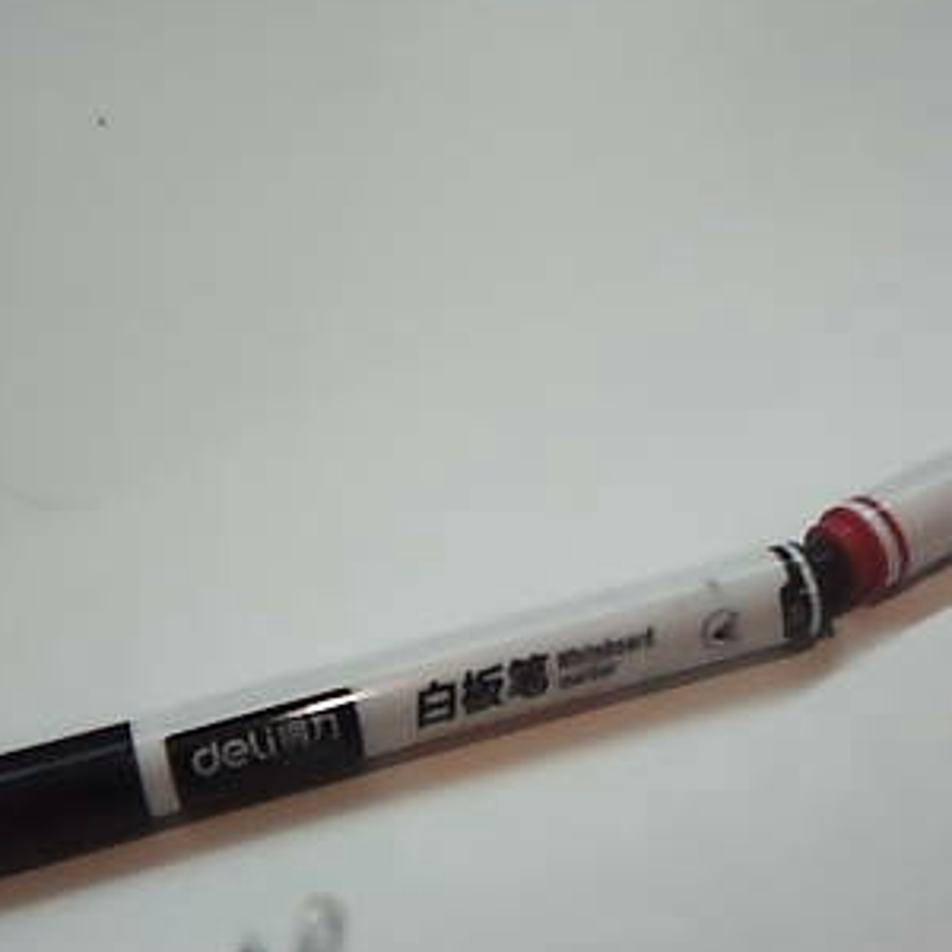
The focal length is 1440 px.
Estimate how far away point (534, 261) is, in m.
0.310
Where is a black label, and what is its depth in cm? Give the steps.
Location: (277, 750)
Edge pixels: (177, 778), (360, 726)
Size in the image = √((360 - 177)² + (778 - 726)²) = 190 px
Actual size ≈ 2.7 cm
Depth = focal length · actual size / size in the image = 1440 · 2.7 / 190 = 20.5 cm
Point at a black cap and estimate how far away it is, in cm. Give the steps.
Location: (7, 813)
Edge pixels: (16, 750), (45, 861)
Size in the image = √((45 - 16)² + (861 - 750)²) = 115 px
Actual size ≈ 1.6 cm
Depth = focal length · actual size / size in the image = 1440 · 1.6 / 115 = 20.0 cm
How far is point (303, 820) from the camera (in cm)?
21.3
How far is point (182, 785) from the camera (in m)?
0.208
